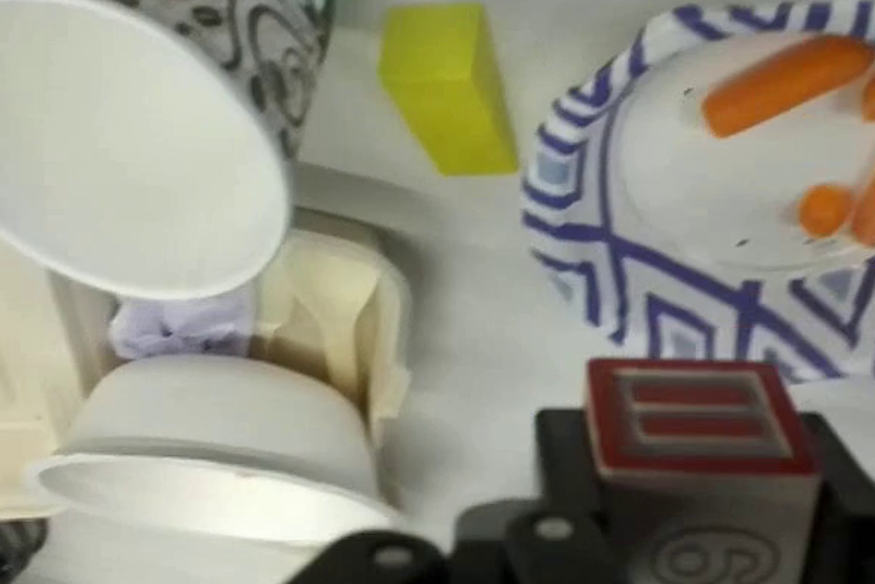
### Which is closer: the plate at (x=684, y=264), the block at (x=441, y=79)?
the block

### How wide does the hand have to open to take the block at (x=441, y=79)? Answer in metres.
about 0.034m

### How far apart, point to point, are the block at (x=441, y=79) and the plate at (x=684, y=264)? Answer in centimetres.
about 11.3cm

